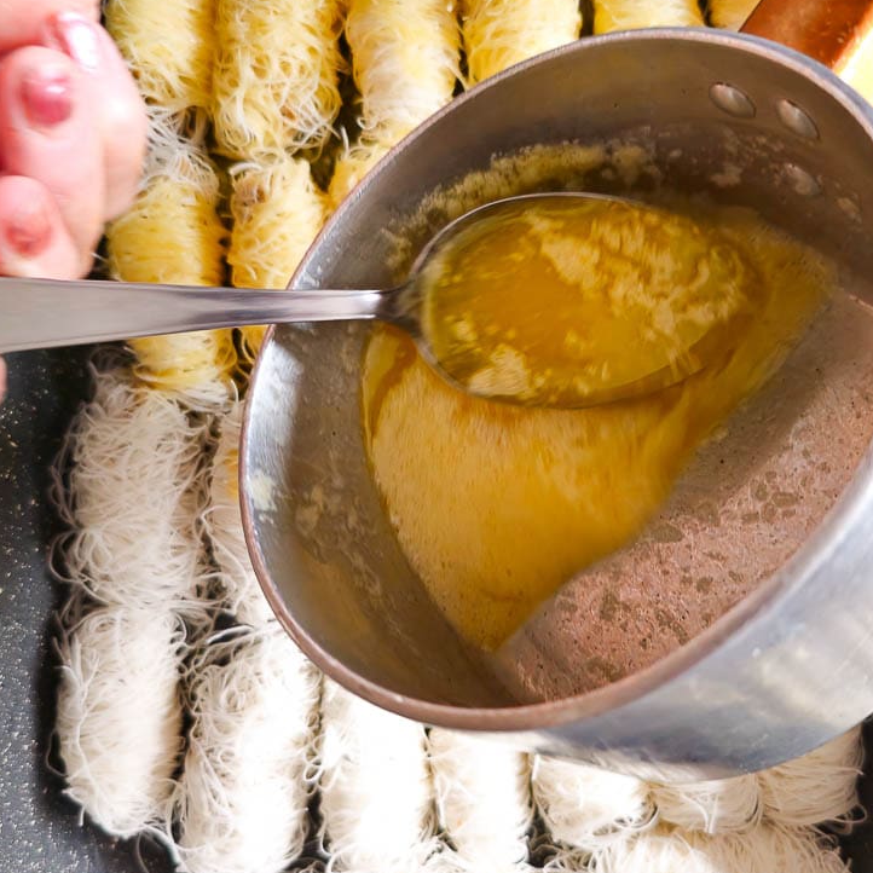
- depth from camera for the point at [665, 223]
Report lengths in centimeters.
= 39.0
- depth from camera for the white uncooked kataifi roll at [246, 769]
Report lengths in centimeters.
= 48.3
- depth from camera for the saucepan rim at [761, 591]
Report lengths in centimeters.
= 28.6
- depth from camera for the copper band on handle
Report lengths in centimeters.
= 36.2
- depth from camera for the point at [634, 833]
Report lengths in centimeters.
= 49.0
